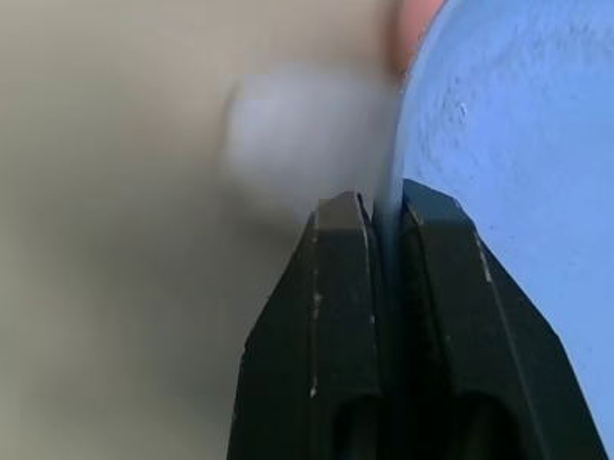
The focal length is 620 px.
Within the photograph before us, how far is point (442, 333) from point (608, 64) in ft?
0.421

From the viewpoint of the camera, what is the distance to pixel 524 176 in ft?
0.439

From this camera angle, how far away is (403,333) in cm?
7.3

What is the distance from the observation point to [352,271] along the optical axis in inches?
2.81

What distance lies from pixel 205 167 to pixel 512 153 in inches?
3.98

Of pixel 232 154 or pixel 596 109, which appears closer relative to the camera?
pixel 596 109

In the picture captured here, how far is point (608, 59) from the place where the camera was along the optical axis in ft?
0.524

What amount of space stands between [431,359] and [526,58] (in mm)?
102

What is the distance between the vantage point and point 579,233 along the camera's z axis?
136mm

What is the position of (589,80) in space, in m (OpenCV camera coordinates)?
(0.073, -0.039, 0.155)

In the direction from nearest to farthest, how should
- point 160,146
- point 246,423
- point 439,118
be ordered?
point 246,423 → point 439,118 → point 160,146

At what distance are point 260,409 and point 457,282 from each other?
0.025 metres

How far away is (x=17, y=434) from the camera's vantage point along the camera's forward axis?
13.8 centimetres

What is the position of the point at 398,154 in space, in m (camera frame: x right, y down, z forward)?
(0.013, -0.011, 0.088)

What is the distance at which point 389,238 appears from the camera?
0.083 meters

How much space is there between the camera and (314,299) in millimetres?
68

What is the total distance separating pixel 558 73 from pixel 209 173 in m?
0.107

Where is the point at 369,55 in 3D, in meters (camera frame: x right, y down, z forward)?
(0.028, -0.078, 0.267)

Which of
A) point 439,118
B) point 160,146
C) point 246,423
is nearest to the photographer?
point 246,423

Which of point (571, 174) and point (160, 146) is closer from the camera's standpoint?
point (571, 174)

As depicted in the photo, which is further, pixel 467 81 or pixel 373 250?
pixel 467 81

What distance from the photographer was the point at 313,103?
0.204 m
